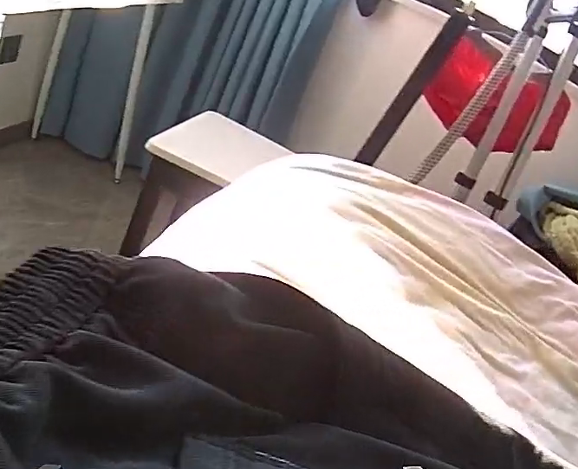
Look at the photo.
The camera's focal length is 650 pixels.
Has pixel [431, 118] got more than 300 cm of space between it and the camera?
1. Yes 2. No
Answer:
2
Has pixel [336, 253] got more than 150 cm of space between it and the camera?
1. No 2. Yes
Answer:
1
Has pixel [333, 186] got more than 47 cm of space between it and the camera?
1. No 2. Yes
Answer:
2
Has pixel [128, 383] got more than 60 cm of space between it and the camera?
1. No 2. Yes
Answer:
1
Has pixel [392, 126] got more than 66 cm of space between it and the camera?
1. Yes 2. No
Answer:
1
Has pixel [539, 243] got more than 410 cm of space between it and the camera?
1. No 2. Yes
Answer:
1
